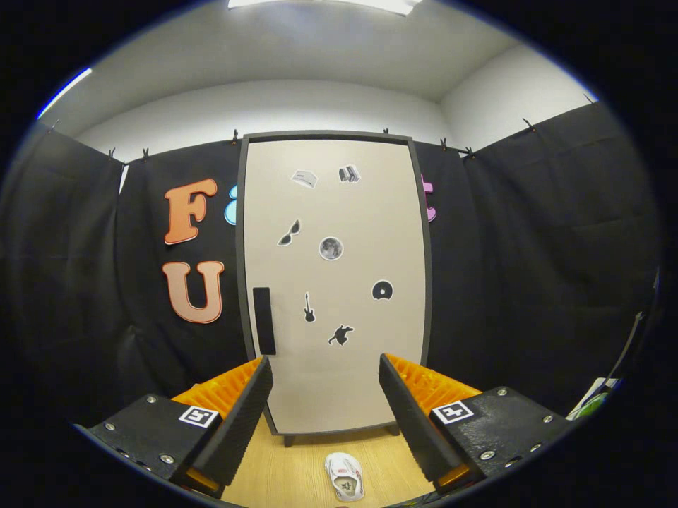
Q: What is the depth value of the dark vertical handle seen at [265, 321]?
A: 36.0cm
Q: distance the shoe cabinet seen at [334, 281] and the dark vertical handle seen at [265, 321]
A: 14.6cm
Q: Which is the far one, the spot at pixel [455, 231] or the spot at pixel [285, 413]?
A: the spot at pixel [455, 231]
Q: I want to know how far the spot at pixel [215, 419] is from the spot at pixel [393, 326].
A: 41.0cm
